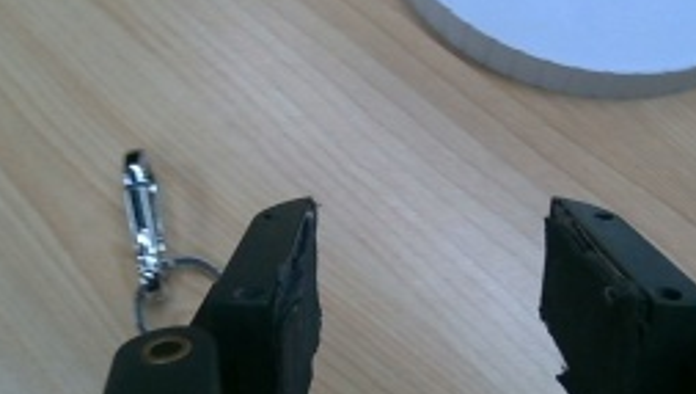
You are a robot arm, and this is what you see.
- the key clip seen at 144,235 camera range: 18.4 centimeters.
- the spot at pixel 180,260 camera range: 19.3 centimeters.
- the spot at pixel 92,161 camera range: 21.1 centimeters.
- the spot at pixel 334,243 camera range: 19.5 centimeters.
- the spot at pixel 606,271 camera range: 8.0 centimeters.
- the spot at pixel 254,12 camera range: 23.2 centimeters.
